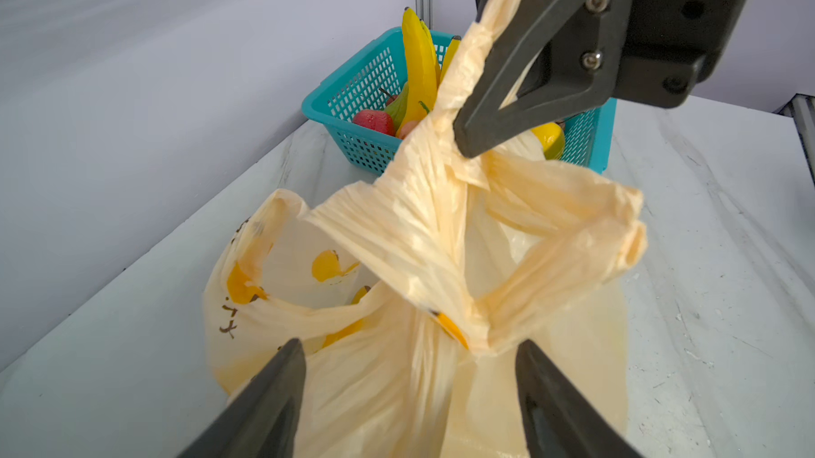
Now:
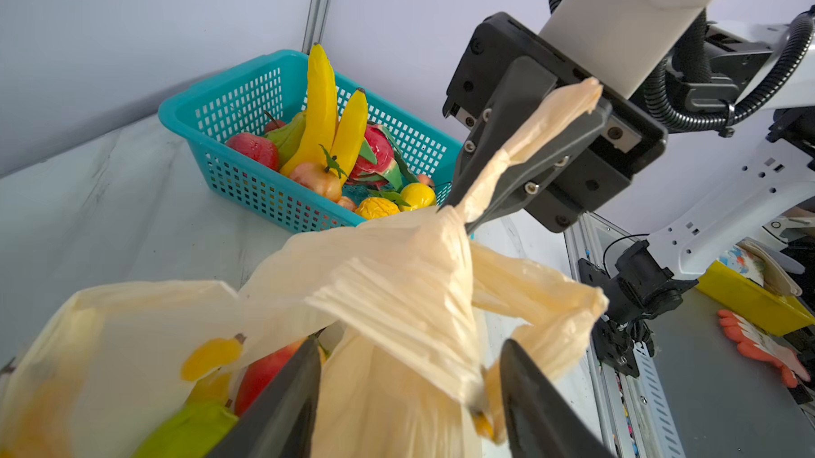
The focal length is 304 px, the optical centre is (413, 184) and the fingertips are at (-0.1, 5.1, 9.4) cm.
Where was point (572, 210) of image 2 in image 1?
[685, 63]
